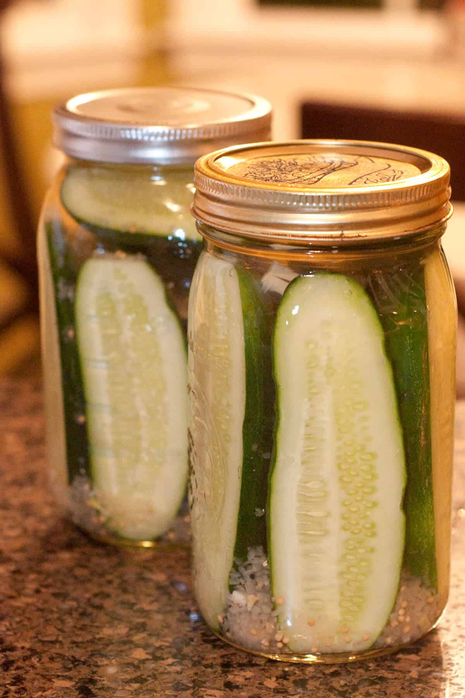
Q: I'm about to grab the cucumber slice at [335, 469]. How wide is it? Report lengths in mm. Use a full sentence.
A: Edge to edge, the cucumber slice at [335, 469] spans 45 millimeters.
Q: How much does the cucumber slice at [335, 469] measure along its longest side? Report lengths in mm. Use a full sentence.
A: At its longest, the cucumber slice at [335, 469] measures roughly 129 millimeters.
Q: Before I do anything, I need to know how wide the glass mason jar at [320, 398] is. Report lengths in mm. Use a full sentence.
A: In reality, the glass mason jar at [320, 398] is 90 millimeters wide.
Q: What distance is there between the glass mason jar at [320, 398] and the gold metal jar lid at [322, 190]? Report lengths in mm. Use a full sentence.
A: Going straight from the glass mason jar at [320, 398] to the gold metal jar lid at [322, 190] covers 70 millimeters.
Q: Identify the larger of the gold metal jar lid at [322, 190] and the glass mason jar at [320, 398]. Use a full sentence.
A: Comparing the gold metal jar lid at [322, 190] and the glass mason jar at [320, 398], the one that measures more along its longest axis is the glass mason jar.
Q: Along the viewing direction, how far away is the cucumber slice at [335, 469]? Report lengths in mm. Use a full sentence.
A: The range from the camera to the cucumber slice at [335, 469] is 472 millimeters.
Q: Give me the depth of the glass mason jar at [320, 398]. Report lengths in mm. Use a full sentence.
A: The distance from the camera to the glass mason jar at [320, 398] is 464 millimeters.
